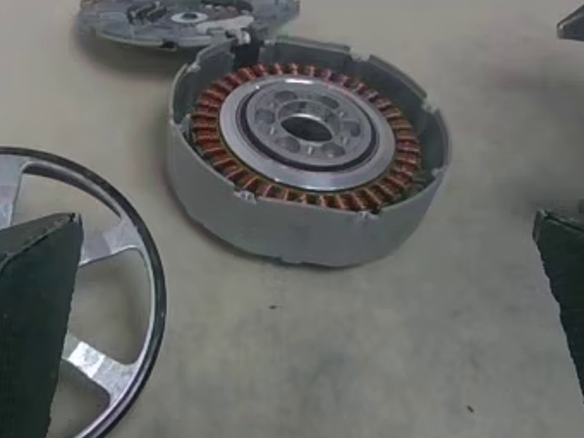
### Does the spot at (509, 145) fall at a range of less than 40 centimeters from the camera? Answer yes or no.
Yes

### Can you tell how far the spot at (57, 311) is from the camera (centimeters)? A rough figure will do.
About 9 centimeters

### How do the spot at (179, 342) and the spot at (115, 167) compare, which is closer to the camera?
The spot at (179, 342)

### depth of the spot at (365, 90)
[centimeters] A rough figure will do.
About 21 centimeters

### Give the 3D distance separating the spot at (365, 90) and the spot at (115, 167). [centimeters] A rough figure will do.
About 8 centimeters

